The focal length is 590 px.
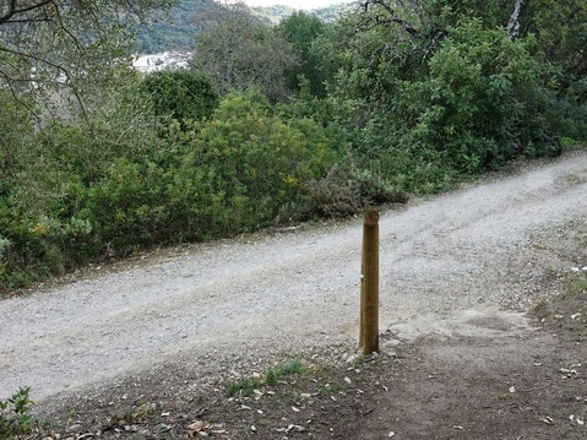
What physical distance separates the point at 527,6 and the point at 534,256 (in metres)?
9.48

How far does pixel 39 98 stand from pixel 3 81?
0.39 metres

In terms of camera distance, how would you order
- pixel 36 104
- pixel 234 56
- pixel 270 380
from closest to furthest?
pixel 270 380 < pixel 36 104 < pixel 234 56

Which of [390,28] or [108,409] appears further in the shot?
[390,28]

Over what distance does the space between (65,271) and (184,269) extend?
6.24ft

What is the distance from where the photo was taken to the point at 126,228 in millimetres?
10086

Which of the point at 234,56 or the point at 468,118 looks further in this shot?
the point at 234,56

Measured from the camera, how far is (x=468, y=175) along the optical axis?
1352 cm

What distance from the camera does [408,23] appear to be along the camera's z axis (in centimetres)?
1526

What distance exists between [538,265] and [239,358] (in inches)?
180

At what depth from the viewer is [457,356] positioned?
530 cm

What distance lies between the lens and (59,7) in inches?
195

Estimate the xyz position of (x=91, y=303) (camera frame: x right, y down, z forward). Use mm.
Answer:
(-2640, 1087, 7840)

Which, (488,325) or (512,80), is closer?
(488,325)

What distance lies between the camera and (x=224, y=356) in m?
5.85

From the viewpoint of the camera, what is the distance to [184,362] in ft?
19.0

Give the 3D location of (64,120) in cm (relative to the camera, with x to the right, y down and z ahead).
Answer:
(-239, -104, 624)

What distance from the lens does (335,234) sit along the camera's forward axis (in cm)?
1023

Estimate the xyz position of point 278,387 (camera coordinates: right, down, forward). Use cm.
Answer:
(-12, 136, 484)

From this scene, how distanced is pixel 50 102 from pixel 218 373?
116 inches

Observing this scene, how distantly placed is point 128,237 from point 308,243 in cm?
304

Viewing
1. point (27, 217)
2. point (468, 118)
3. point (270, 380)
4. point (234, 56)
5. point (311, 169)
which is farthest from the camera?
point (234, 56)

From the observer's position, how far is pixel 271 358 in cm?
570
